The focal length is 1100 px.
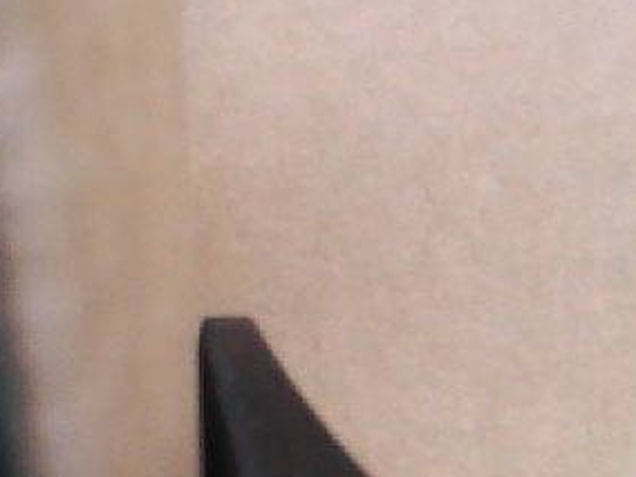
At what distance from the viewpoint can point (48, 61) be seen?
0.152 m

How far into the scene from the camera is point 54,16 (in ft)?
0.493

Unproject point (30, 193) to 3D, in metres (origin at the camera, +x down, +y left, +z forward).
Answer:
(-0.006, 0.042, 0.158)

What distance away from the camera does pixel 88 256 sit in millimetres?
162

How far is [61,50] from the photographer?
152 mm

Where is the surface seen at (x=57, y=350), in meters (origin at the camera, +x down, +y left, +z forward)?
(0.017, 0.039, 0.164)

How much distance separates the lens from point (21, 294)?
16.3 cm

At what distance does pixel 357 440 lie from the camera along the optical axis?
0.593 feet

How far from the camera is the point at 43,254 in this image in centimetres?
16.1

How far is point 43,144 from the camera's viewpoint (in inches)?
6.14

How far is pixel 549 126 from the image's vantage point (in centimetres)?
17.2
